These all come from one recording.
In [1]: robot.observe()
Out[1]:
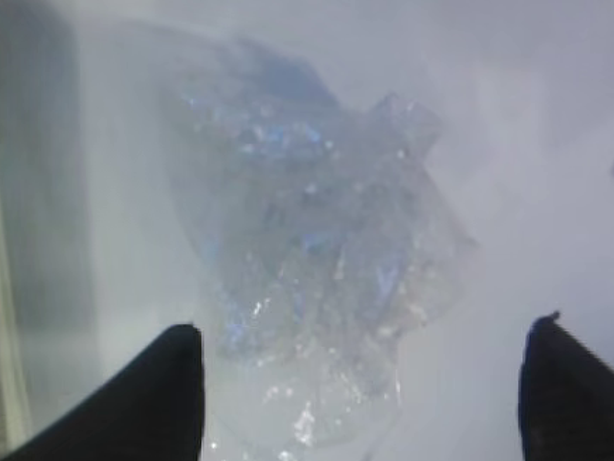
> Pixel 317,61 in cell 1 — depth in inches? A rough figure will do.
6 inches.
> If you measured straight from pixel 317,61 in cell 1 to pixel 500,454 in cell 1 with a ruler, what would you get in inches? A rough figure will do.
Around 5 inches, point to point.
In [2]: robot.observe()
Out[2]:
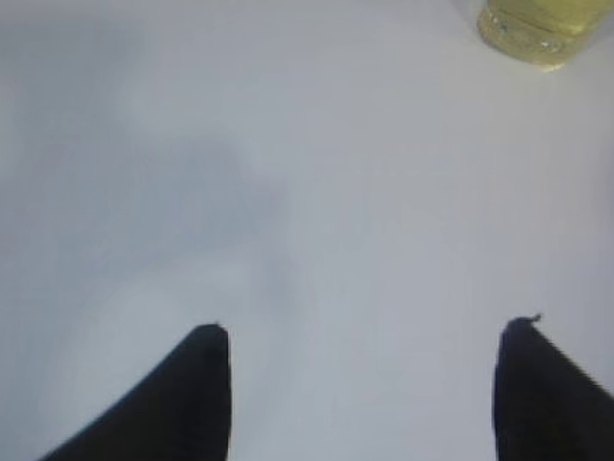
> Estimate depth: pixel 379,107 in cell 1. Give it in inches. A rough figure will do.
The camera is 6 inches from pixel 379,107 in cell 1.
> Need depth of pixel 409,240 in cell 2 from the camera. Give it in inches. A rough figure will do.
15 inches or so.
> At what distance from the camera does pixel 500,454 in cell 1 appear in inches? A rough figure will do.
Pixel 500,454 in cell 1 sits about 8 inches away.
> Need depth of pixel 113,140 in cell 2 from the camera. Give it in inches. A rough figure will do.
Somewhere near 15 inches.
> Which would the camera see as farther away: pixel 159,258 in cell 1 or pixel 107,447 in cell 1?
Pixel 159,258 in cell 1 lies farther out.
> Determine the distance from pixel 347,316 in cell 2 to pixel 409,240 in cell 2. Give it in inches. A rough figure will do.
I get 2 inches.
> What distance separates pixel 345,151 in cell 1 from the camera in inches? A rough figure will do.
The depth is 6 inches.
